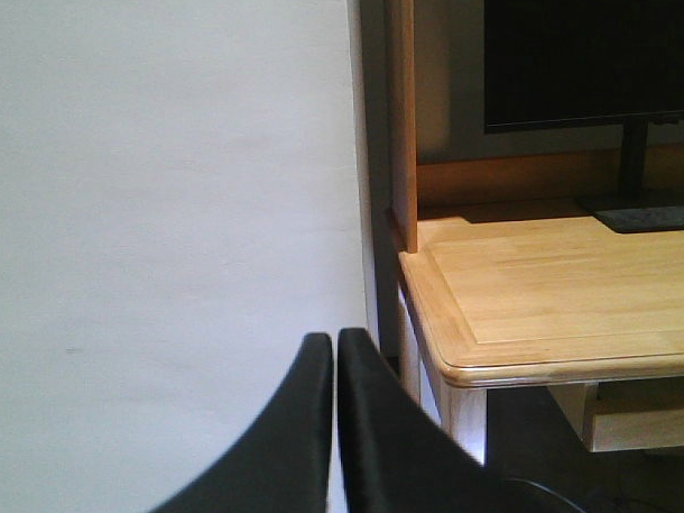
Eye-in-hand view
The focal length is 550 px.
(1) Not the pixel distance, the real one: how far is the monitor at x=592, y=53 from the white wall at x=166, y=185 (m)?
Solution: 0.628 metres
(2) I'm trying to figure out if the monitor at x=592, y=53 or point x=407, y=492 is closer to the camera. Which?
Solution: point x=407, y=492
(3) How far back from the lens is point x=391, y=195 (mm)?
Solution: 951 millimetres
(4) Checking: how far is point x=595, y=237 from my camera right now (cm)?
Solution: 80.9 centimetres
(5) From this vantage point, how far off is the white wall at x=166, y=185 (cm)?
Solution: 76.5 centimetres
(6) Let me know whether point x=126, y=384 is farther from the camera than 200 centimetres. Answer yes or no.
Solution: no
